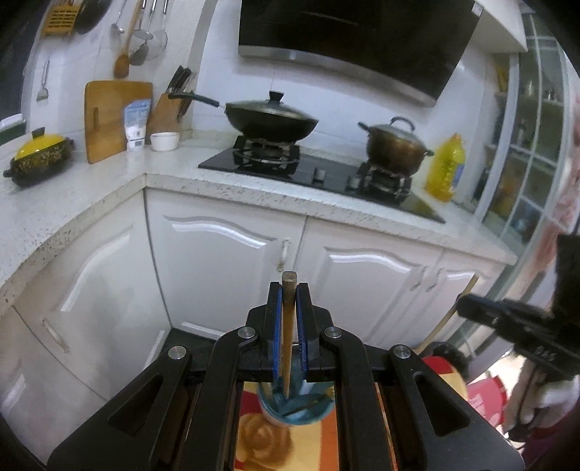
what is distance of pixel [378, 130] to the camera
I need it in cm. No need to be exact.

65 cm.

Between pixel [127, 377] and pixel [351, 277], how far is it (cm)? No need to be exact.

80 cm.

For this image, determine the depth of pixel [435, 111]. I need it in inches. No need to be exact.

32 in.

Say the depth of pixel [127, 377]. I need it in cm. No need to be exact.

48 cm.

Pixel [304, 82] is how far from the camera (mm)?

827 mm.

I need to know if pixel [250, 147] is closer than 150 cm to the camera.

Yes.

